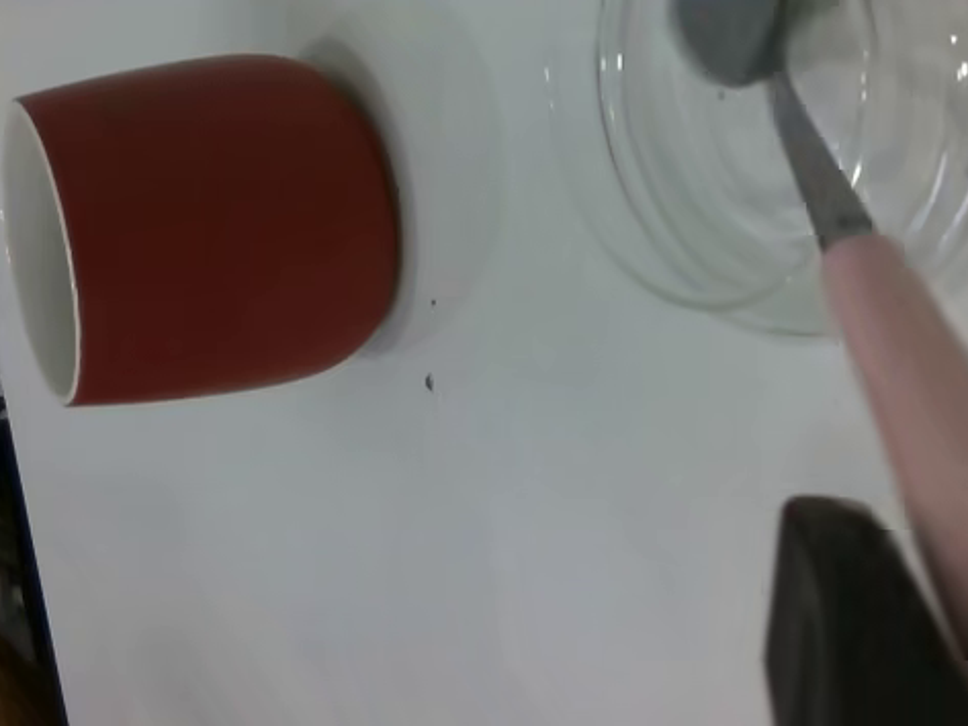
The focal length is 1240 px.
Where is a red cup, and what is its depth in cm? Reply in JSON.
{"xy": [203, 205], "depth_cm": 30.0}
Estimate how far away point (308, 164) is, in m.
0.316
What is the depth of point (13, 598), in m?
1.323
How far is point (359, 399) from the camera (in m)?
0.377
